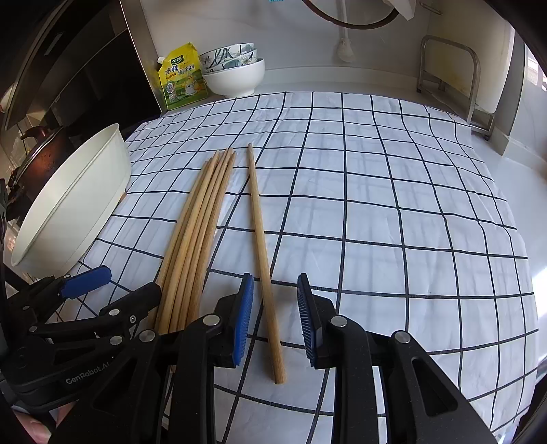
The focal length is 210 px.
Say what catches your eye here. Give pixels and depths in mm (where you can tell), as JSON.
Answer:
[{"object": "checked cloth", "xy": [393, 212], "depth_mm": 154}, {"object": "white counter", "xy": [520, 191]}]

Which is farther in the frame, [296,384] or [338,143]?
[338,143]

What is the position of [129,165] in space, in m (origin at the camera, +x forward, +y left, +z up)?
(0.247, 0.217, 0.102)

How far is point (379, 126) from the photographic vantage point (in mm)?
237

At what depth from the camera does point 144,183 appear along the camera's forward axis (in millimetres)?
242

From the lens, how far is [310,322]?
80mm

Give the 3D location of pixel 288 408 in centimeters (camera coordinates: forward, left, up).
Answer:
(8.8, -0.8, -9.9)

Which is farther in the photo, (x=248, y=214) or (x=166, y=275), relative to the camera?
(x=248, y=214)

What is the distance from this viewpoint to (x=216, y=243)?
164 millimetres

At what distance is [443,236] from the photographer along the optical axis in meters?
0.132

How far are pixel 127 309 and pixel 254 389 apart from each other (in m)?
0.089

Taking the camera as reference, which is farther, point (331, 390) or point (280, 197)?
point (280, 197)

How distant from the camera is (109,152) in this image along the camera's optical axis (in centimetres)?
18.3

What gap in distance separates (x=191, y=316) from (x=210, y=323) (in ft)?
0.204

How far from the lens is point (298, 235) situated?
0.512ft

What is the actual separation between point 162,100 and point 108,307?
0.563 meters

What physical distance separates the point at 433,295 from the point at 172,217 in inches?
9.14

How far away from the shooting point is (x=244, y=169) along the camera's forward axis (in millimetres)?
214
